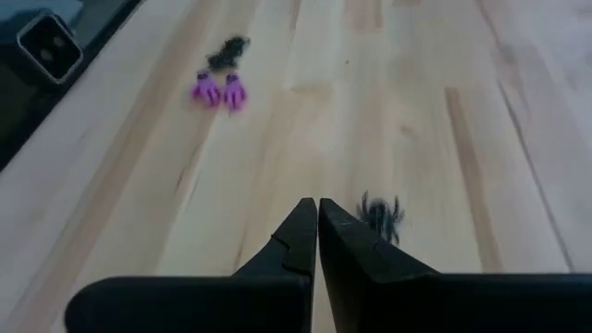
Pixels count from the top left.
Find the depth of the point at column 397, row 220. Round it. Roughly 0.18 metres.
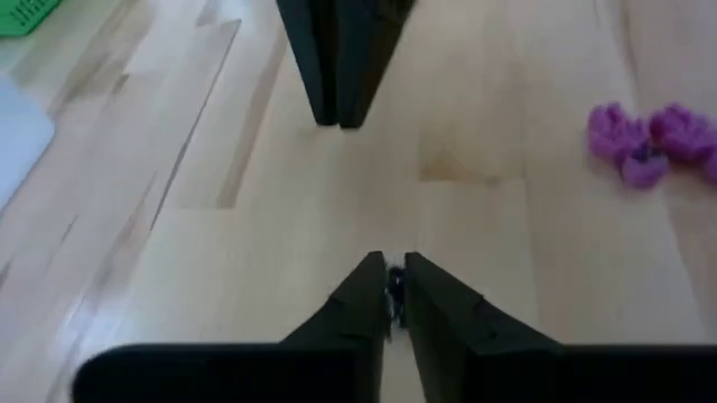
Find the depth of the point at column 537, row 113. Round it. Roughly 0.16 metres.
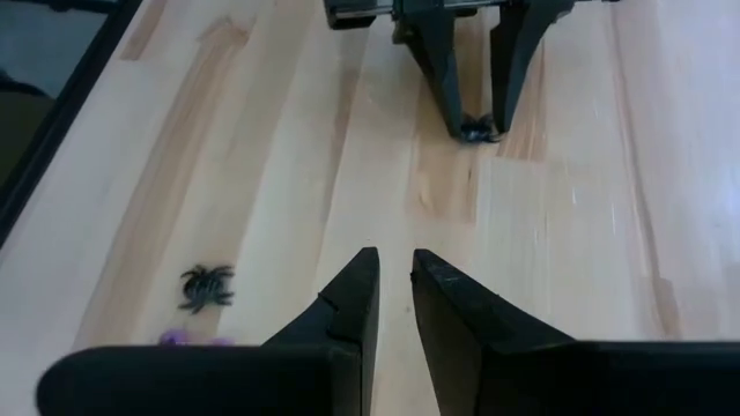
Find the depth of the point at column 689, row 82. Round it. Roughly 0.26 metres.
